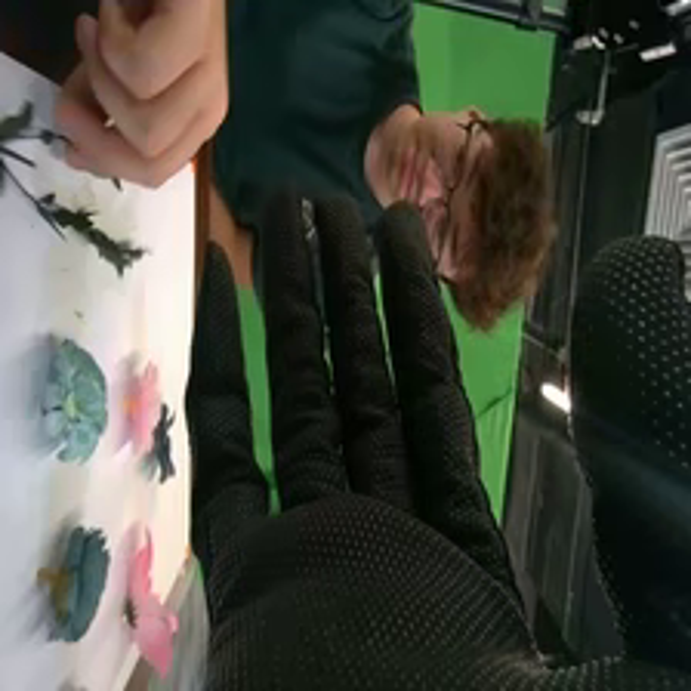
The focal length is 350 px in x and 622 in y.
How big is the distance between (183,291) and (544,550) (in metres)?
2.706

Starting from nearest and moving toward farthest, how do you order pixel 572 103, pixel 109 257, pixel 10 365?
pixel 10 365 < pixel 109 257 < pixel 572 103

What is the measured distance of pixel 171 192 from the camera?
37.1cm

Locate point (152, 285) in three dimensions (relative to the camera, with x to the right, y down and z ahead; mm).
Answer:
(-196, -33, 346)

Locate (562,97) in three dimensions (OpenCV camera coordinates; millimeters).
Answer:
(1487, -963, 2401)

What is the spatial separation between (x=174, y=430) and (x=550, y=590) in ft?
8.768

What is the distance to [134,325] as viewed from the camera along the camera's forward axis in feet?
1.036

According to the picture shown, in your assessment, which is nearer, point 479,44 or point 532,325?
point 479,44

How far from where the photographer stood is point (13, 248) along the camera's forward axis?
7.64 inches

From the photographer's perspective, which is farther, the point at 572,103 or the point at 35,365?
the point at 572,103

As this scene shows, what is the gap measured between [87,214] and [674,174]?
7.393ft

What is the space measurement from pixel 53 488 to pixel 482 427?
1510 mm

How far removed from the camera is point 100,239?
0.265 metres

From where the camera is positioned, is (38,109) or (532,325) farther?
(532,325)

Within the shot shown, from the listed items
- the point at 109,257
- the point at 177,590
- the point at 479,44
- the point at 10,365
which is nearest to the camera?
the point at 10,365

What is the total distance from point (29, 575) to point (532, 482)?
2.902m

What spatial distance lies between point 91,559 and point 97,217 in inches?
5.48

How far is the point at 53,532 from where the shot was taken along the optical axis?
0.766 feet

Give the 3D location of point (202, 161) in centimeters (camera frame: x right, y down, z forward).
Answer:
(-18.9, -13.1, 44.7)

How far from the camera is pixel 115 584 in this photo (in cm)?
30.9

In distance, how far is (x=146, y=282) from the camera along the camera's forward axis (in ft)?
1.098

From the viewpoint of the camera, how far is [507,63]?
134.0 centimetres

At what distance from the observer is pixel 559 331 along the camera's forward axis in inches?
97.24
